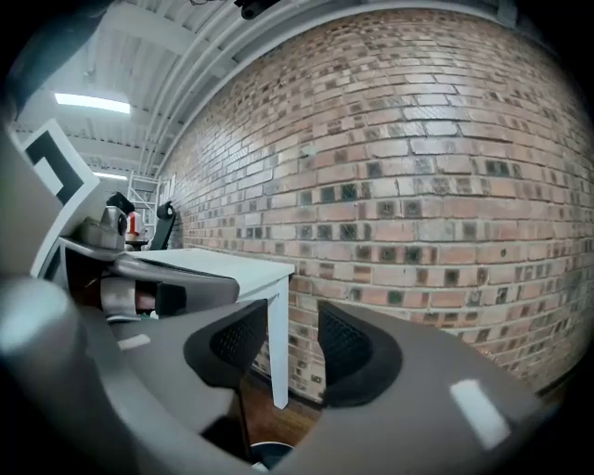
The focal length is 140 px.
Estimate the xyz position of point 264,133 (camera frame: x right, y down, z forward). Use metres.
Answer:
(-0.145, -0.459, 0.552)

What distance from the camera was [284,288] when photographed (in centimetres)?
41.2

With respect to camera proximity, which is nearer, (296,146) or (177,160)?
(296,146)

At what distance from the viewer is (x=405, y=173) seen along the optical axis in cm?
29.7

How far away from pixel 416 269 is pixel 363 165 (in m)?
0.31

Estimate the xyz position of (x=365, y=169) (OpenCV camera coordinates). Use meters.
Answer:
(0.195, -0.181, 0.352)

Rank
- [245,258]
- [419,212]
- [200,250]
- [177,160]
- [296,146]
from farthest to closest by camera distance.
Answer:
1. [177,160]
2. [200,250]
3. [245,258]
4. [296,146]
5. [419,212]

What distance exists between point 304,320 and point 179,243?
4.434 ft

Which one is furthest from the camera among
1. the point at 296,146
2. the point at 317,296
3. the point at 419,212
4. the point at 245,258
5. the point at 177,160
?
the point at 177,160

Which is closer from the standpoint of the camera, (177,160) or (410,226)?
(410,226)

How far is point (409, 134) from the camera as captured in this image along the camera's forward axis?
27.8 cm

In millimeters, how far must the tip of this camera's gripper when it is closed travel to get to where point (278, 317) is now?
357

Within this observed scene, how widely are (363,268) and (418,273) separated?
145mm

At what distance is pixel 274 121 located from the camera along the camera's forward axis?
0.52m

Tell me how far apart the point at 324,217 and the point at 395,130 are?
1.118ft

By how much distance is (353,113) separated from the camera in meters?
0.35

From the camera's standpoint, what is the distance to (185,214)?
1034mm

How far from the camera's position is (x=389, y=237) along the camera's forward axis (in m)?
0.32

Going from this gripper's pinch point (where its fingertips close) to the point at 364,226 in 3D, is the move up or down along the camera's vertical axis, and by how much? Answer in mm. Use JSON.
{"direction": "up", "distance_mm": 71}

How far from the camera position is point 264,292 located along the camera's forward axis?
33.9cm

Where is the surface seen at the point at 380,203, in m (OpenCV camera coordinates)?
(0.223, -0.080, 0.335)

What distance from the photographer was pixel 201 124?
1.00 meters

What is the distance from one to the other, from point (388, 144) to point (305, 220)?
33.8cm

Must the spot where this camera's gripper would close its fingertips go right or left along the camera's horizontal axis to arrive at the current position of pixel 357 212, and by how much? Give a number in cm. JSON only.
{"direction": "right", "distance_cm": 17.8}

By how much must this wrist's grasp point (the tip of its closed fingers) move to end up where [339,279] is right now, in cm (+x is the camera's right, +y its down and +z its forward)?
(13.4, 8.2, 28.4)

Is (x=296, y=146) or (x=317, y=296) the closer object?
(x=317, y=296)

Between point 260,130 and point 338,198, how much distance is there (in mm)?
515
